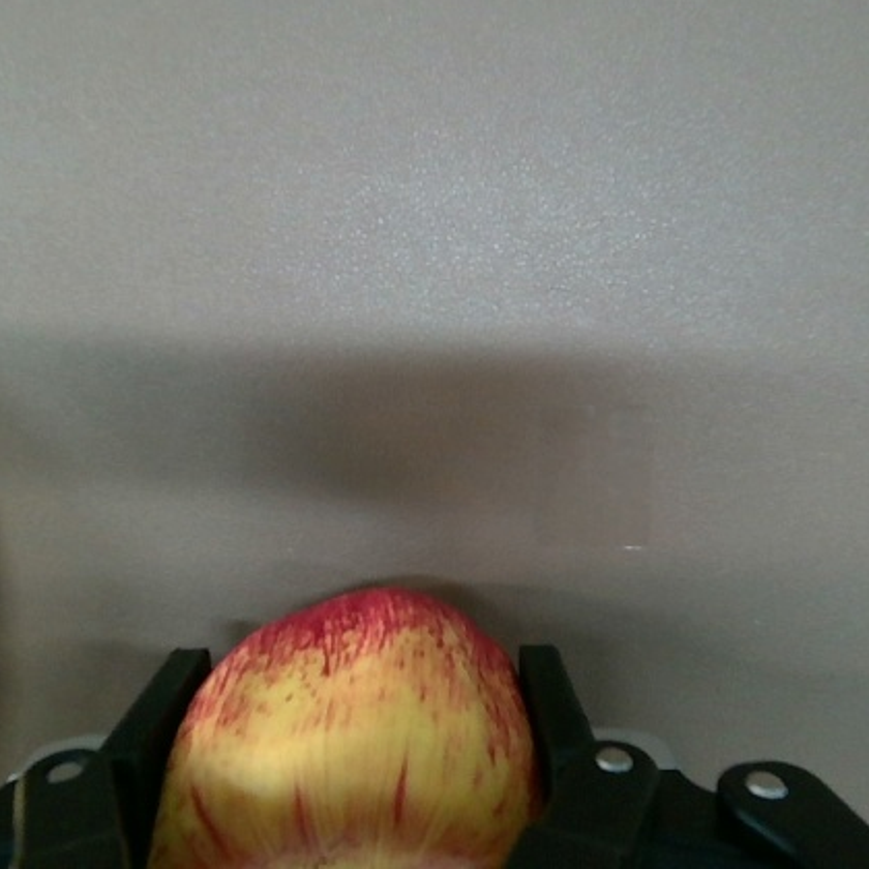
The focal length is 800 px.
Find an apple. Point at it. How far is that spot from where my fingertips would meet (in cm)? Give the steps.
Where the fingertips would meet: at (365, 684), depth ≈ 16.4 cm
Apple: at (356, 739), depth ≈ 11.6 cm
Ahead = object depth − fingertip depth = 11.6 − 16.4 = -4.8 cm
Right of the fingertips ≈ 0.2 cm
Down from the fingertips ≈ -1.0 cm
Total distance = √(ahead² + right² + down²) = √((-4.8)² + 0.2² + (-1.0)²) = 4.9 cm
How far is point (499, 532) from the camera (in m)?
0.17
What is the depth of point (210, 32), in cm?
16.2
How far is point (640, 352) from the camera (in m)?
0.16
